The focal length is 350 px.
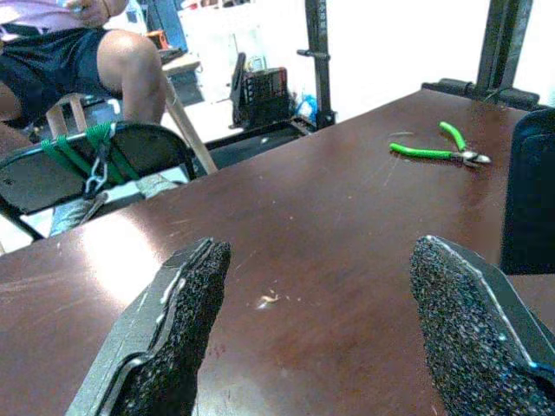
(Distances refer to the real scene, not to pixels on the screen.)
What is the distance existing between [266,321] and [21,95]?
94.9cm

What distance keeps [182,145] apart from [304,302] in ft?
1.96

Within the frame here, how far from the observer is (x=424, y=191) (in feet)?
1.31

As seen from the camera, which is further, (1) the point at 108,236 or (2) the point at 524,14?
(2) the point at 524,14

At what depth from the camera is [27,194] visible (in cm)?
72.7

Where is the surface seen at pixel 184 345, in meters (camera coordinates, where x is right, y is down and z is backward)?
(-0.020, 0.029, -0.074)

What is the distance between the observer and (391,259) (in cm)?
32.4

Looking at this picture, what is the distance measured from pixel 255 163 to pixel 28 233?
600 mm

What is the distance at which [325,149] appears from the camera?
20.44 inches

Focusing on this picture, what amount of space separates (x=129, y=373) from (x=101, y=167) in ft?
2.48

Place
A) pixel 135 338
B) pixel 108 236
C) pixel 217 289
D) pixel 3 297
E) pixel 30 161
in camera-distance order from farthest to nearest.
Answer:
1. pixel 30 161
2. pixel 108 236
3. pixel 3 297
4. pixel 217 289
5. pixel 135 338

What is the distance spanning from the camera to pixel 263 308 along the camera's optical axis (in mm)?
304

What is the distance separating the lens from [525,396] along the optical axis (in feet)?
0.20

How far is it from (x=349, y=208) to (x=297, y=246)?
3.17 inches

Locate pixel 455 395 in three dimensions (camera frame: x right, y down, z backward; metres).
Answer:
(0.037, 0.041, -0.075)

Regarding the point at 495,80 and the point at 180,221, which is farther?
the point at 495,80

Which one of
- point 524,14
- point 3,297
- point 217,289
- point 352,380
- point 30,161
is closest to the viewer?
point 217,289

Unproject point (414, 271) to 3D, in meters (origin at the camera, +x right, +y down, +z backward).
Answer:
(0.039, 0.019, -0.104)

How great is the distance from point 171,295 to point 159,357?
1.4 centimetres

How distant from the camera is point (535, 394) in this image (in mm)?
61

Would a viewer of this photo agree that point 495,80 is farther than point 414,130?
Yes

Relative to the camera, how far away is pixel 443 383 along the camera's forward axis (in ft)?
0.26

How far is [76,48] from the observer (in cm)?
92.8
